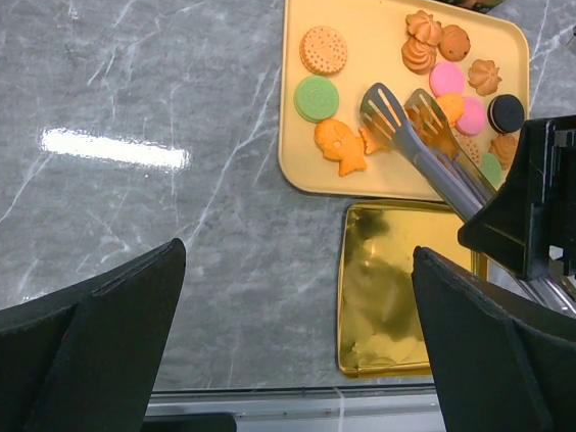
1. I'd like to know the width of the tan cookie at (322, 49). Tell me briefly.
roughly 1.9 in
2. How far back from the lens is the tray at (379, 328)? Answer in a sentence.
I'd say 16.1 in.
